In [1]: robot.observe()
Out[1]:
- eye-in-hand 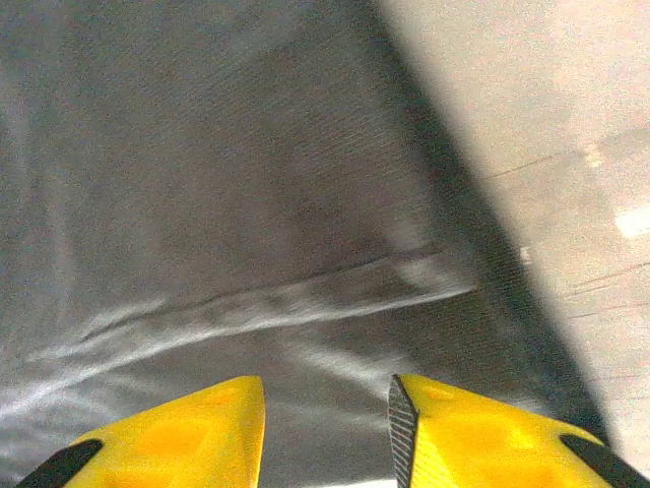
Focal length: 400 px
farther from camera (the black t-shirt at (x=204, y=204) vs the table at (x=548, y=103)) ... black t-shirt
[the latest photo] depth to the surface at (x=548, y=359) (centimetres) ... 10.5
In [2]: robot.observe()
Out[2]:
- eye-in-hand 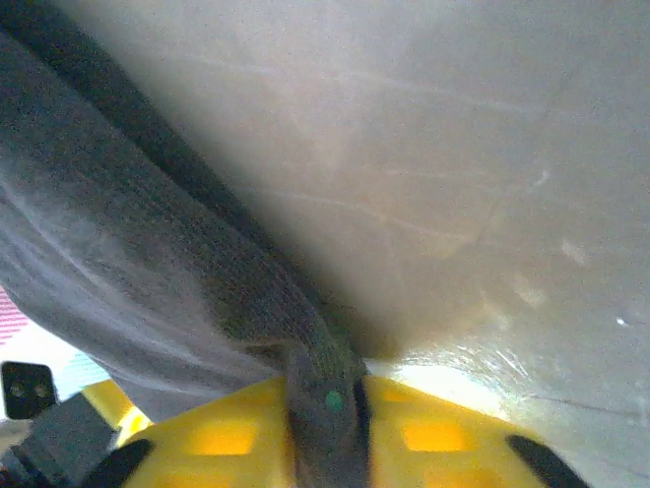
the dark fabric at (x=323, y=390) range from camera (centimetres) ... 8.5
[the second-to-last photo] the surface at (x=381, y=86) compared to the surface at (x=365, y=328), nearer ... surface at (x=381, y=86)
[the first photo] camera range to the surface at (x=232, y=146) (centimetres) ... 9.9
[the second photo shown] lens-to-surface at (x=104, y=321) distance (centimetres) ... 13.2
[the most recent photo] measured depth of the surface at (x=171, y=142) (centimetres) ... 8.1
